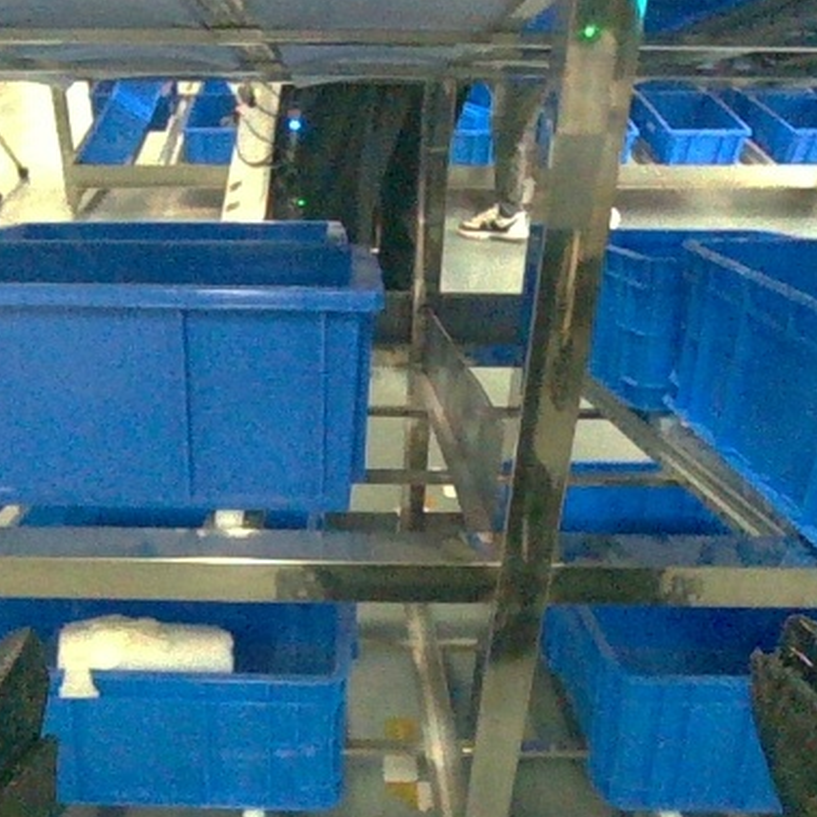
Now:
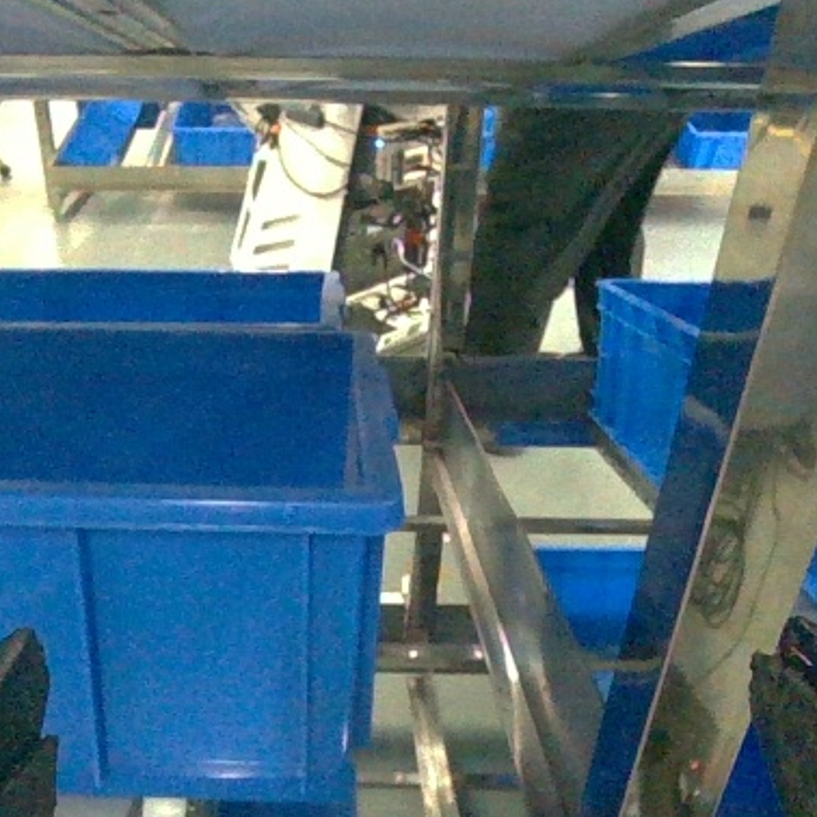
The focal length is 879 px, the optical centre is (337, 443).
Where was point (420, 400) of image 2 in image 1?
[407, 329]
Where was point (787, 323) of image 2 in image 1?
[571, 139]
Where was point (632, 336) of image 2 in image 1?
hidden
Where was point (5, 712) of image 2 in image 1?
on the gripper
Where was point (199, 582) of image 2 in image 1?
[257, 347]
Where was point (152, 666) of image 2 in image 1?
[225, 408]
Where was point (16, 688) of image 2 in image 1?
on the gripper
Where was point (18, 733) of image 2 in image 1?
on the gripper
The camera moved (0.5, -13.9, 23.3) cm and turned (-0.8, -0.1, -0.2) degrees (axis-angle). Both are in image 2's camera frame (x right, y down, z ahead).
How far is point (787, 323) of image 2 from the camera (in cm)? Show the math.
In image 1: (571, 139)
Lens distortion: small
Corrected for the turn = (571, 139) rotated by (0.8, 0.1, 0.2) degrees = (575, 126)
Parallax in x = 575 − 787 = -212 px
Pixels from centre = 575 − 337 = 238 px
Depth = (focal length × move right − pixels from centre × move ahead) ÷ parallax = (879 × 0.5 − 238 × 23.3) ÷ (-212) = (439.5 − 5545.4) ÷ (-212) = -5105.9 ÷ (-212) = 24.1 cm
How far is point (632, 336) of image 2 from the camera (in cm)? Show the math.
In image 1: hidden, so can't triangulate
Depth by eye ≈ 93.3 cm
